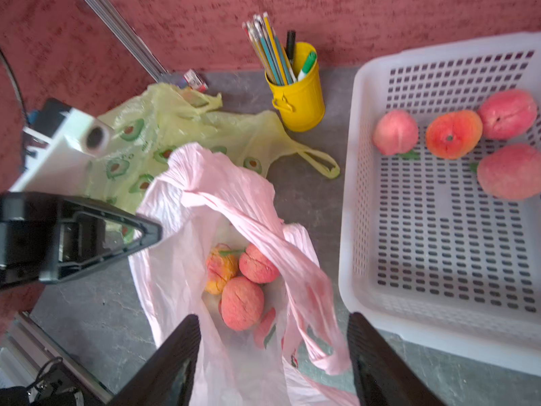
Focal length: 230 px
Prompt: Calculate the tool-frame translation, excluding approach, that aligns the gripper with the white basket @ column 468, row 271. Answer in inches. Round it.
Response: right 10 in, then down 5 in

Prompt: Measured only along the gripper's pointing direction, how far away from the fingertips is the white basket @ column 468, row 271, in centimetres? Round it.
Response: about 17 cm

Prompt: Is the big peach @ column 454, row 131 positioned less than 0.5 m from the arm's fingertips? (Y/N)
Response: Y

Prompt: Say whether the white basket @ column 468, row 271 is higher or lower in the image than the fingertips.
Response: higher

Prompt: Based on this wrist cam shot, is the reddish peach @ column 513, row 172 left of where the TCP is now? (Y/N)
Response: N

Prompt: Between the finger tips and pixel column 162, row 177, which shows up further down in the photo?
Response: the finger tips

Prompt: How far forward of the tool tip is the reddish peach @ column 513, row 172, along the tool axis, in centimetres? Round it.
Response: about 20 cm

